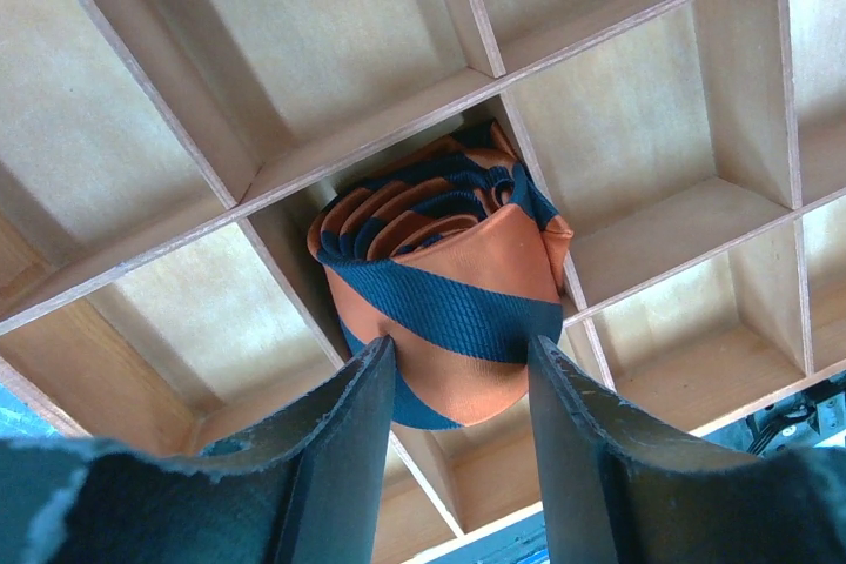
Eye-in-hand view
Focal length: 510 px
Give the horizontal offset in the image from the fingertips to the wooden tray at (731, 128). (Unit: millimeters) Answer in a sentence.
I need to move sideways to line up with the wooden tray at (731, 128), and the move is 103mm right.
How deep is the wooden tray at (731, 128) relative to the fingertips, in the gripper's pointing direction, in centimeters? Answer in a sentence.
The axial distance from the jaws to the wooden tray at (731, 128) is 8.7cm.
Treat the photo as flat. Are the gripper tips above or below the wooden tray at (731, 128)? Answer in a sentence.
The gripper tips appear below the wooden tray at (731, 128) in the photo.
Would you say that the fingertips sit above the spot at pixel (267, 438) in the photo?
Yes.
